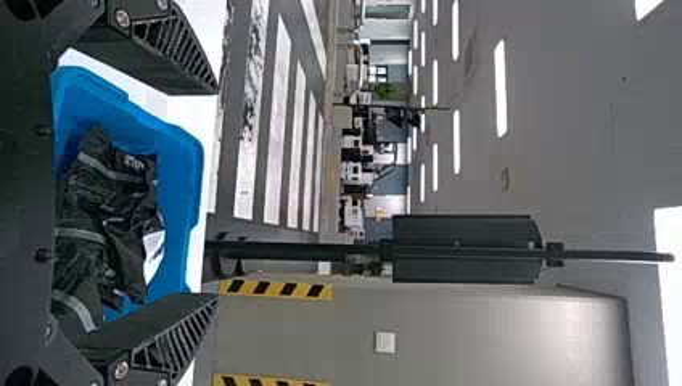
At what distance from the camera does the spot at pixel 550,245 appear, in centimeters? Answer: about 161.3 centimeters
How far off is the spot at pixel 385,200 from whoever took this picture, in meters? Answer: about 8.251 meters
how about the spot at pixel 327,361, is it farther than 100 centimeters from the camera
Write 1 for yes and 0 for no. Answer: 1
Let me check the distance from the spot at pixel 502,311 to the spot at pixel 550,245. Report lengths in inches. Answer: about 34.1 inches
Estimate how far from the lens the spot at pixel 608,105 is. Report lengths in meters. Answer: about 2.513 meters
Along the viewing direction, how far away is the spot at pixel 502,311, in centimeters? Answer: about 228.7 centimeters
